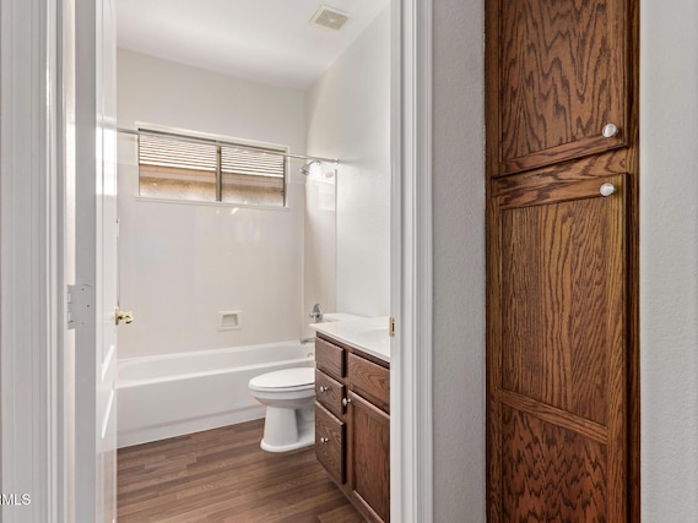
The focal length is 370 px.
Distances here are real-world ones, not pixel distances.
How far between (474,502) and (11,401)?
1.34 meters

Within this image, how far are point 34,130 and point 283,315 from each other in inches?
116

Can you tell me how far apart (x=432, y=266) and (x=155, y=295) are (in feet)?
8.36

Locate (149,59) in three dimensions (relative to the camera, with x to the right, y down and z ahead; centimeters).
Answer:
(-159, -160, 286)

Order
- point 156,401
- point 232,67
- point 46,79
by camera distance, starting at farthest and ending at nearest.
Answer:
point 232,67 → point 156,401 → point 46,79

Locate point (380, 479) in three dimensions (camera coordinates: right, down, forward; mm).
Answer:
(125, 873, 1477)

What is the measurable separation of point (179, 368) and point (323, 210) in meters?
1.77

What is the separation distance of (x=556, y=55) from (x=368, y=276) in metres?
1.62

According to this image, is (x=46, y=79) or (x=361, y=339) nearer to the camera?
(x=46, y=79)

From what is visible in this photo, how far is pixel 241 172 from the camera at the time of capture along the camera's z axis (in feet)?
10.8

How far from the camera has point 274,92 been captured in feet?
11.1

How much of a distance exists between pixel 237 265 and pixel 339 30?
2.01 m

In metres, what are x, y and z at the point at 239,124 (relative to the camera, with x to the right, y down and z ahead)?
(-0.97, -1.22, 3.23)

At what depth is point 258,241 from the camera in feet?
11.0

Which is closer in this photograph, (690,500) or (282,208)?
(690,500)

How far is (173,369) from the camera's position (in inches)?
116

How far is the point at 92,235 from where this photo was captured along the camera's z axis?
0.82 metres

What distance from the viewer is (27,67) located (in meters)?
0.60

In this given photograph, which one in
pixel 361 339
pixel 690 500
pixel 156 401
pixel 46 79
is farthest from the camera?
pixel 156 401

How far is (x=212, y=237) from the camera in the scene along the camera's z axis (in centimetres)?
316

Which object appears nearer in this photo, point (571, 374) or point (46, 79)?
point (46, 79)

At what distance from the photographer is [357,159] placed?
8.55 feet

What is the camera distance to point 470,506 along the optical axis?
4.14 feet
